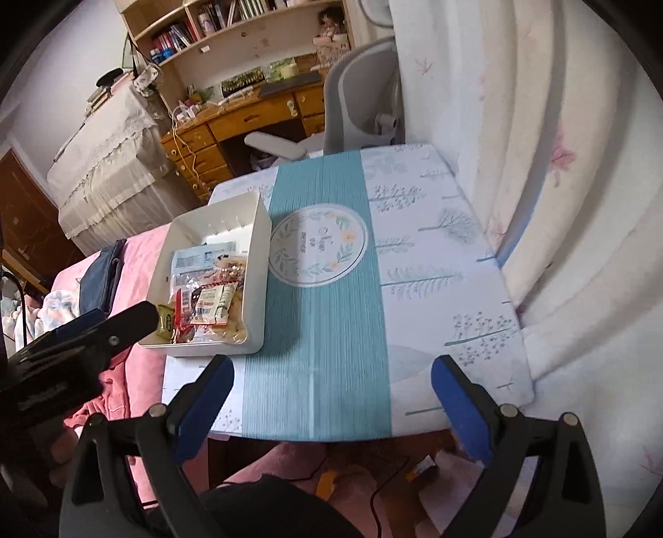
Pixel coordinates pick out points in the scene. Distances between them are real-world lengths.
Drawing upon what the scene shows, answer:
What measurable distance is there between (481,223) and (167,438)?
0.525 meters

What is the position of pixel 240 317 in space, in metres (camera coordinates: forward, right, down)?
(0.348, -0.133, 0.046)

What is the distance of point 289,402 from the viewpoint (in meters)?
0.338

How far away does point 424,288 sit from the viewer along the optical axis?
38.7 centimetres

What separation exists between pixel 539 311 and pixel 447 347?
171mm

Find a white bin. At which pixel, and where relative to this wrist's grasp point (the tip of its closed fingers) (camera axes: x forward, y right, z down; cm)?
[259,265], offset (28.2, -12.4, -7.0)

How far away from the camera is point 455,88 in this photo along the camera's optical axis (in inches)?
14.31

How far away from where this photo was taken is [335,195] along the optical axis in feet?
1.731

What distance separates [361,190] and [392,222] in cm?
11.7

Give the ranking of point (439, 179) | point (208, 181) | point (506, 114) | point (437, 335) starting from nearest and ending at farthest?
point (506, 114), point (437, 335), point (439, 179), point (208, 181)

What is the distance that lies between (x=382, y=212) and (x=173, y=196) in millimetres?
1433

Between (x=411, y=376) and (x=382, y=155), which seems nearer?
(x=411, y=376)

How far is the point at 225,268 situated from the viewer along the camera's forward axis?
1.300 ft

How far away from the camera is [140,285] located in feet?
2.364

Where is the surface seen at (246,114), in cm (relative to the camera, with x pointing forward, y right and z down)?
(98.6, -42.6, -84.0)

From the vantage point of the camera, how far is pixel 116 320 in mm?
89

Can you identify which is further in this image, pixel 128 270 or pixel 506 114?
pixel 128 270

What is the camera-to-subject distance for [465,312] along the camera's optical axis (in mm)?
354
